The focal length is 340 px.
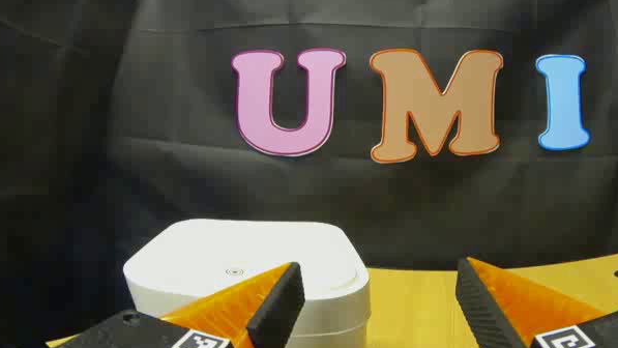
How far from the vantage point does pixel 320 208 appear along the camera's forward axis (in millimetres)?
825

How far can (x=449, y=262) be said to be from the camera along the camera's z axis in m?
0.782

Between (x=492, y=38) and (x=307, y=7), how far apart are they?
477 mm

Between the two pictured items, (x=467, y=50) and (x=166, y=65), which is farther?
(x=166, y=65)

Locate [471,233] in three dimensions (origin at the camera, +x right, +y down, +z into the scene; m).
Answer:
(0.399, 0.190, 0.753)

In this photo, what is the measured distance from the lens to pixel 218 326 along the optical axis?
100mm

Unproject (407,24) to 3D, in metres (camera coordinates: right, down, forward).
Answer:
(0.228, -0.404, 0.680)

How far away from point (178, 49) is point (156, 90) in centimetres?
14.5

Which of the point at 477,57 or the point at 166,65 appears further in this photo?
the point at 166,65

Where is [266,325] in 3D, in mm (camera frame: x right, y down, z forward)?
(-19, 65, 110)

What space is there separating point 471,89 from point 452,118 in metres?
0.093

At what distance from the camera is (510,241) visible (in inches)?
28.75

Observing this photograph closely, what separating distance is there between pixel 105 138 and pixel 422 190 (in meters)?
0.891

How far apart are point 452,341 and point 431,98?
0.590 metres

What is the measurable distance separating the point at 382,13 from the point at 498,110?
0.397 meters

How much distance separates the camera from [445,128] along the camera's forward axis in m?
0.711

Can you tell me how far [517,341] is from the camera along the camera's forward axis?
0.076m

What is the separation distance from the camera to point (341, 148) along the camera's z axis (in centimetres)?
77.7

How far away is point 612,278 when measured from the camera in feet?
1.634

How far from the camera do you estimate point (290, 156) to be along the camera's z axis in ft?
2.667
